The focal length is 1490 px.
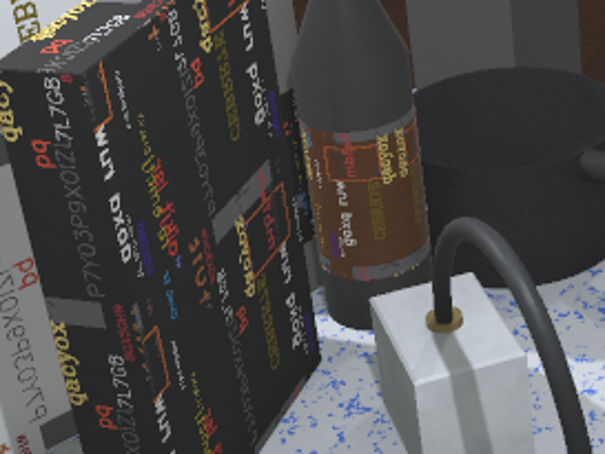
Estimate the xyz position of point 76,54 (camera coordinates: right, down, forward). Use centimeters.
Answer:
(-10.7, -8.3, 72.9)

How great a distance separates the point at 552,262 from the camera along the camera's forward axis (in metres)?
1.025

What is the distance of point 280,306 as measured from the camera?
3.039 feet

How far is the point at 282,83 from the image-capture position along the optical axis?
0.992m

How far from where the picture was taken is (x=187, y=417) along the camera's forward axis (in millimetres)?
831

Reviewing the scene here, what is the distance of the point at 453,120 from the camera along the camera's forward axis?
1.141 m

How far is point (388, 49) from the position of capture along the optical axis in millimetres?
931

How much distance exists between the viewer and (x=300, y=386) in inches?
37.97

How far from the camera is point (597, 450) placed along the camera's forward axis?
86.9cm
